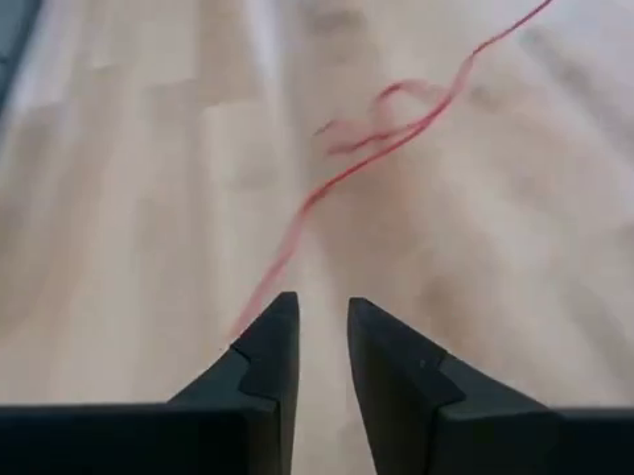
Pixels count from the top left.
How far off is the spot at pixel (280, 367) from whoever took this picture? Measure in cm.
~6.7 centimeters
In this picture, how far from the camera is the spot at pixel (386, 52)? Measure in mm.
~300 millimeters
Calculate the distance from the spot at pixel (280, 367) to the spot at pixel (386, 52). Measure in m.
~0.281 meters
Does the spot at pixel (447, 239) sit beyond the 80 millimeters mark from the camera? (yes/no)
yes
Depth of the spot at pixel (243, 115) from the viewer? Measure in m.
~0.269 meters
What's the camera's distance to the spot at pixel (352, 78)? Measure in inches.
~11.2 inches
